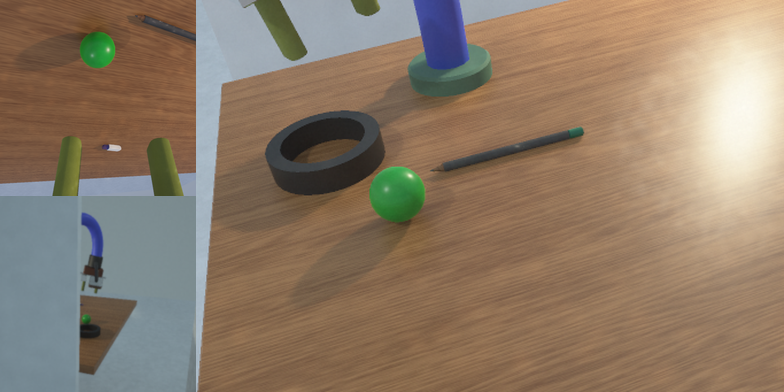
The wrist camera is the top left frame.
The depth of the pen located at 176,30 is 0.230 m.
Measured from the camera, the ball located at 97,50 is 0.198 m away.
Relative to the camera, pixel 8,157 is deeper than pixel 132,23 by 0.220 m.
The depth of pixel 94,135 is 0.423 m.
